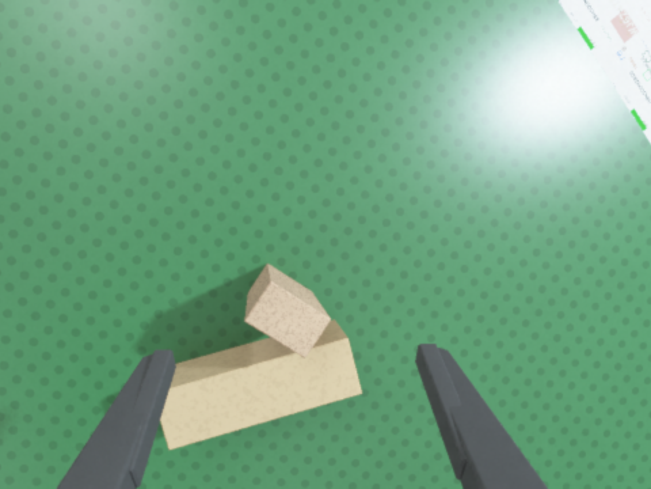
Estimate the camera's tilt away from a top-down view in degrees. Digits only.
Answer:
10
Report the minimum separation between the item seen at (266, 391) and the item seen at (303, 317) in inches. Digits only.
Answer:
0.3
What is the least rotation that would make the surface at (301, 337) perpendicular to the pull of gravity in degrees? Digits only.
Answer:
0
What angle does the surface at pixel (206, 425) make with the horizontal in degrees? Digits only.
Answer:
0
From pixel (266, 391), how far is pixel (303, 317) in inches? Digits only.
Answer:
3.0
